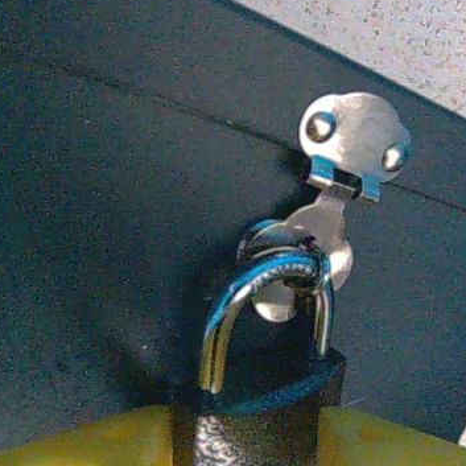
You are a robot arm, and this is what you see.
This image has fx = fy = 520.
The distance from the gripper fingertips to the padlock at (255, 434) is what?
0.6 inches.
